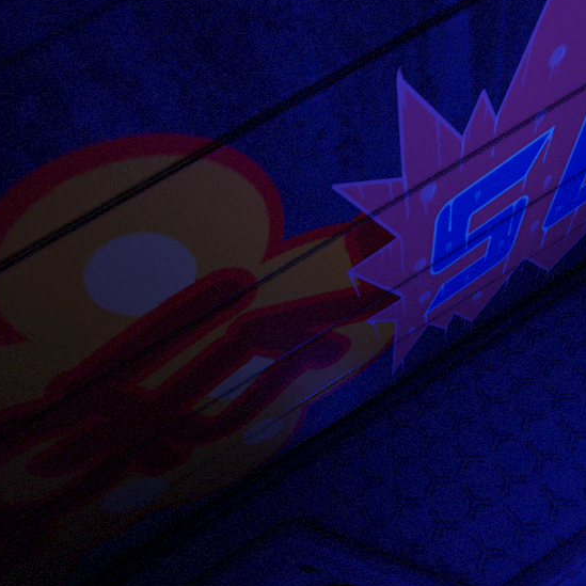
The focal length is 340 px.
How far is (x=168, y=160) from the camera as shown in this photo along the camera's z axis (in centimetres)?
149

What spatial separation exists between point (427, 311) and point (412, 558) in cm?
238

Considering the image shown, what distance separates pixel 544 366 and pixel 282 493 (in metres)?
3.37

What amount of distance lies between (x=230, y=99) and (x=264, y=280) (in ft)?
3.42

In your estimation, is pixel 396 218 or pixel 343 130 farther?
pixel 396 218

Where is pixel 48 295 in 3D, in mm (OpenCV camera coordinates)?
(-1168, 9, 1651)

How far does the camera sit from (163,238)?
172cm

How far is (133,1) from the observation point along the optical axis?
1139mm

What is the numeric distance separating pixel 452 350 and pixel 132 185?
4.03 meters

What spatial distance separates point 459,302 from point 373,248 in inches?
65.9

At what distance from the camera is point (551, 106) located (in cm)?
228

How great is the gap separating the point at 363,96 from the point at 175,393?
225 cm

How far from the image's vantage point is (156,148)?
4.74 feet

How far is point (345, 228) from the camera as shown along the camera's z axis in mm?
2194

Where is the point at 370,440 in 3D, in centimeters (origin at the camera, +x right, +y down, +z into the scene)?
(92, 173, 402)

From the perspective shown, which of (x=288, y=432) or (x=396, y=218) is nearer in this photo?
(x=396, y=218)

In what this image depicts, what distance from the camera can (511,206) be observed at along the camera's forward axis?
9.31 feet

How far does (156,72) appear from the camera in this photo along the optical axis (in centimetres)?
128

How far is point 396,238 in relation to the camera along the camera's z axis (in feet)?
8.10

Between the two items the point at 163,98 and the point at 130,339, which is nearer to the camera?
the point at 163,98

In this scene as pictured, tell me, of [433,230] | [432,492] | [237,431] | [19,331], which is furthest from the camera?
[432,492]

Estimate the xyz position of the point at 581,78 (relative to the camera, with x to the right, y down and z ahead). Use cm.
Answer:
(192, -143, 223)

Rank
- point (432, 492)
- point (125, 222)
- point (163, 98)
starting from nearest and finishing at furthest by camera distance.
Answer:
point (163, 98) → point (125, 222) → point (432, 492)
